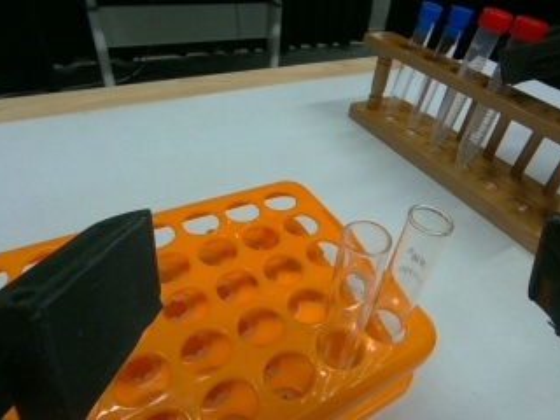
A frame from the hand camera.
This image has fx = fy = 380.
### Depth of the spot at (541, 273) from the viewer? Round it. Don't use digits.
Three inches

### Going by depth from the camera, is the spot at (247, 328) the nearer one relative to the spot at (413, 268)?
No

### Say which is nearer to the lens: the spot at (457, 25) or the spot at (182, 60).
The spot at (457, 25)

